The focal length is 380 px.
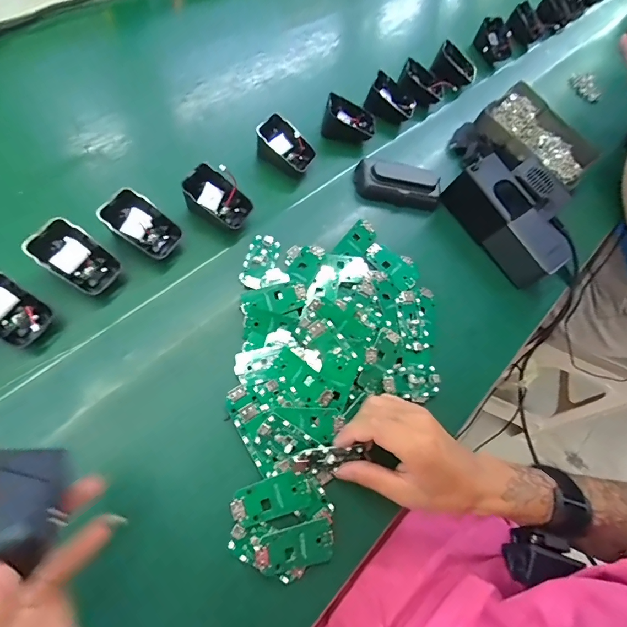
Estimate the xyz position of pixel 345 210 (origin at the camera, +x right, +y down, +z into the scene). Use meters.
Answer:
(0.040, -0.128, 0.473)

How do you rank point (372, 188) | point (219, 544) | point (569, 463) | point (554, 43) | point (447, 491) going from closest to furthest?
1. point (447, 491)
2. point (219, 544)
3. point (372, 188)
4. point (554, 43)
5. point (569, 463)

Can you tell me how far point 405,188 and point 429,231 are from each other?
0.07 metres

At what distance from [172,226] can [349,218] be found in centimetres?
21.3

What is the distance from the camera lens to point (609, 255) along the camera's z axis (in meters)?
0.63

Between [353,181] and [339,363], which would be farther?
[353,181]

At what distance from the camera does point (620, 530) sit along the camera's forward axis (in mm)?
319

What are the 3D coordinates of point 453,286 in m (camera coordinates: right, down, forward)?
(0.192, -0.037, 0.520)

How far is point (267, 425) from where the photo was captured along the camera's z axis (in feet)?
1.06

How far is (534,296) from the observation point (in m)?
0.47

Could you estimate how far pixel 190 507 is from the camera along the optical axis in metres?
0.33

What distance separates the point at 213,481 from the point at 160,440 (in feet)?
0.20

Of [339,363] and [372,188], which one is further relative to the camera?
[372,188]

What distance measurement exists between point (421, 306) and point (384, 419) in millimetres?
159

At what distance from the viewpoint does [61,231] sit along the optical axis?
335 millimetres

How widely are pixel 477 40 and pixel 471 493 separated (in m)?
0.72

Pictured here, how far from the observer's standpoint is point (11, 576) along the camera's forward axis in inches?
6.33

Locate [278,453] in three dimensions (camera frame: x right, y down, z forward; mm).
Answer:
(-30, 120, 325)

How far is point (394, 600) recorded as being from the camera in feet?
1.15

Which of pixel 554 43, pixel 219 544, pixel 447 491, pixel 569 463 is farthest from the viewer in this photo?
pixel 569 463

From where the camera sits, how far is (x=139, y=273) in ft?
1.27

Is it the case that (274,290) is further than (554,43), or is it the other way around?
(554,43)

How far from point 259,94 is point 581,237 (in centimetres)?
55.7
